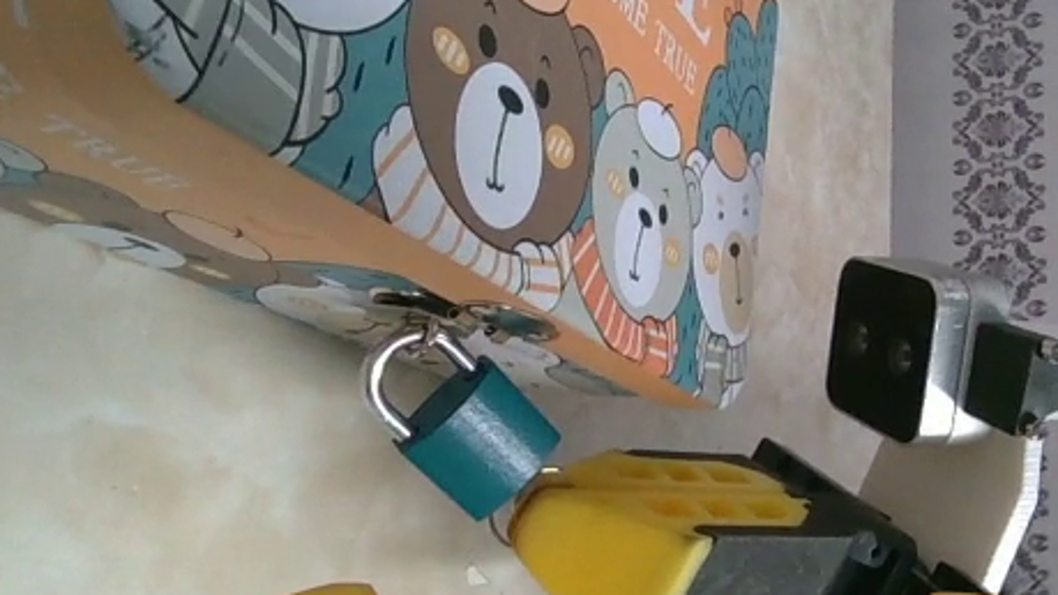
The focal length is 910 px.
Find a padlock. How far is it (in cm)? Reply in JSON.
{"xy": [478, 437], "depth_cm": 17.3}
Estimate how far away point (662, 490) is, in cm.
20.3
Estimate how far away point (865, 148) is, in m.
0.634
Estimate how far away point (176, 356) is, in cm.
17.1
